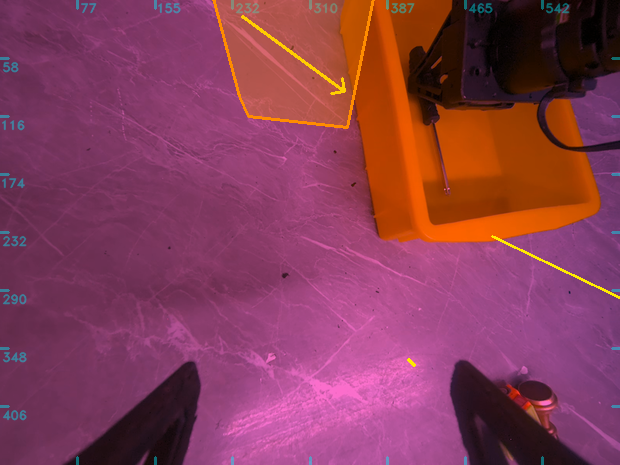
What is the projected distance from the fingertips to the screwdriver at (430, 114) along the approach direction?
About 22.0 cm

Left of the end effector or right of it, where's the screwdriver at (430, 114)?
Right

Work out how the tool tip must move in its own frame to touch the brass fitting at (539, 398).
18.3 cm right, then 14.0 cm down, then 7.9 cm forward

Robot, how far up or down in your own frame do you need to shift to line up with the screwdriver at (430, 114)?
6.6 cm up

